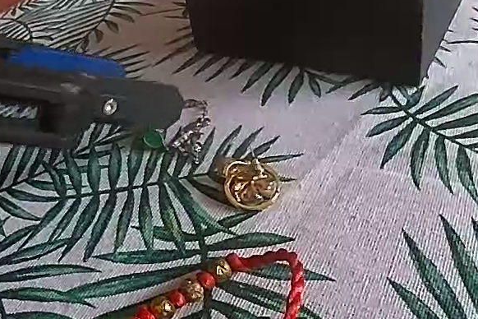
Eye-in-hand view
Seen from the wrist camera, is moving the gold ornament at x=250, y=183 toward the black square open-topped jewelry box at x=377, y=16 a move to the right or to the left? right
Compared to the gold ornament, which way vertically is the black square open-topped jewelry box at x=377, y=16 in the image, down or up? up
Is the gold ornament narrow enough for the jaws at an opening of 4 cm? yep
